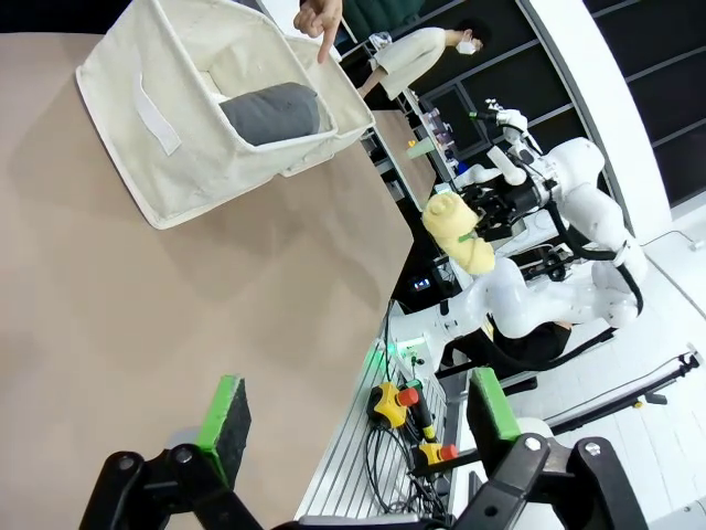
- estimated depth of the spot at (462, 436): 115.6 cm.
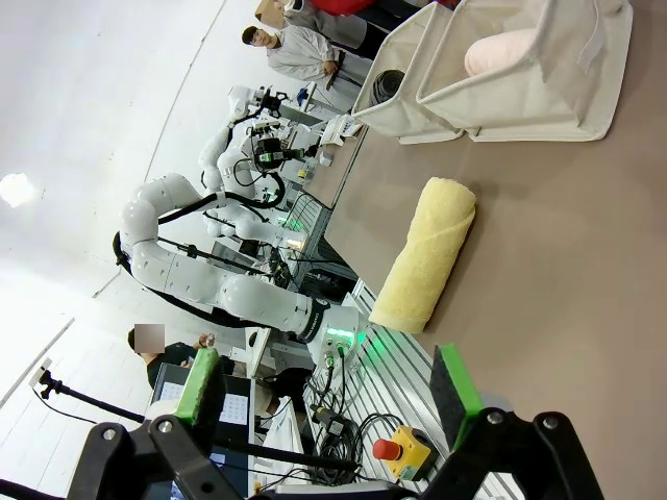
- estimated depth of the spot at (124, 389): 273.4 cm.
